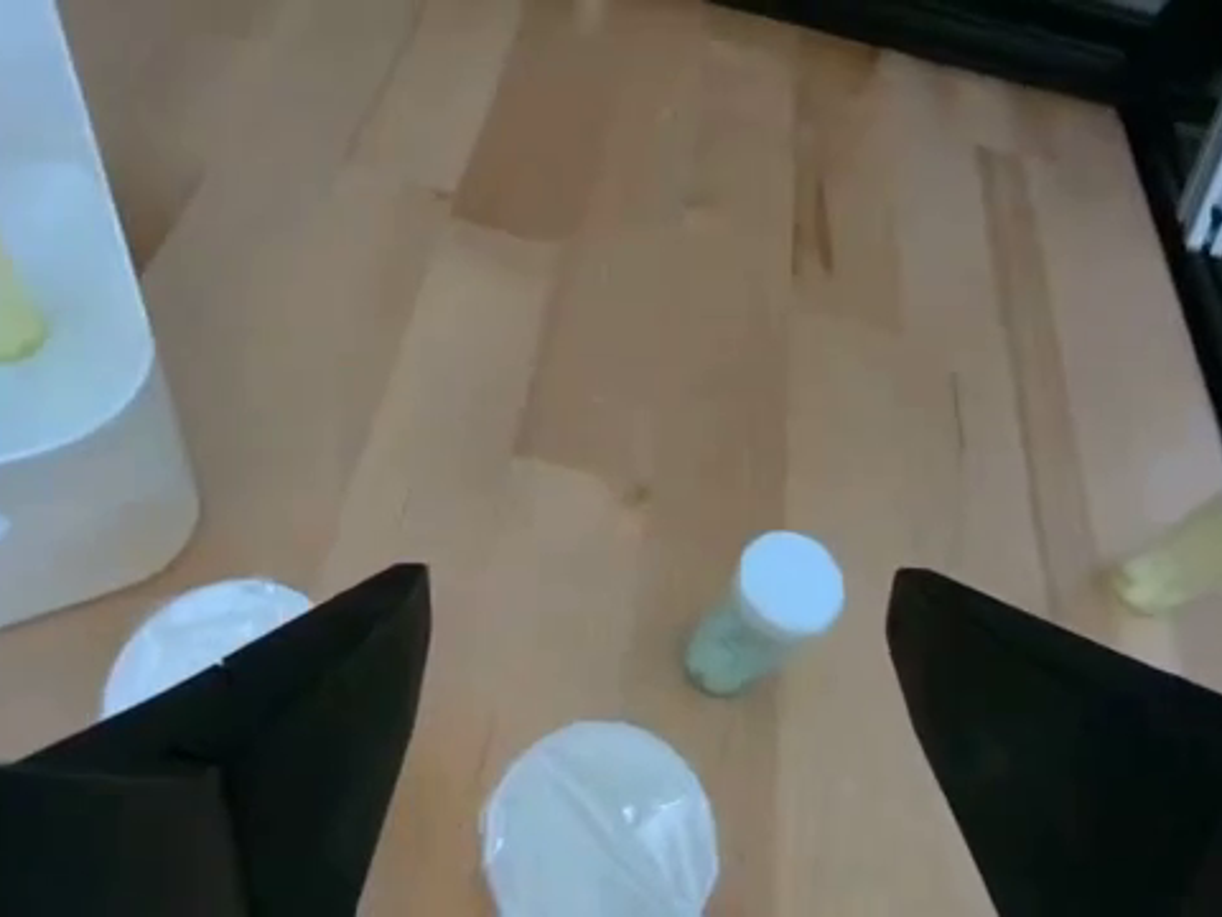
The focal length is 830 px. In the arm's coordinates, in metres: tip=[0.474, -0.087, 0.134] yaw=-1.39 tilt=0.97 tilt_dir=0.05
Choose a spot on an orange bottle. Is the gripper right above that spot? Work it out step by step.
Orange bottle: pixel (596, 821)
Where the gripper would land: (572, 752)
Gap right in the image ≈ 0.005 m
Gap up in the image ≈ -0.012 m
Image right, in the arm's axes = (cos(yaw), sin(yaw)) = (cos(-1.39), sin(-1.39)) = (0.180, -0.984)
Image up, in the arm's axes = (-sin(yaw), cos(yaw)) = (0.984, 0.180)
Move = gap right × image right + gap up × image up = 0.005 × (0.180, -0.984) + (-0.012) × (0.984, 0.180) = (-0.011, -0.007) m
Goal = tip + move = (0.474, -0.087) + (-0.011, -0.007) = (0.463, -0.094) m
Length of the move = √((-0.011)² + (-0.007)²) = 0.013 m
Lined up (within 0.02 m)? 0.013 < 0.02, so yes
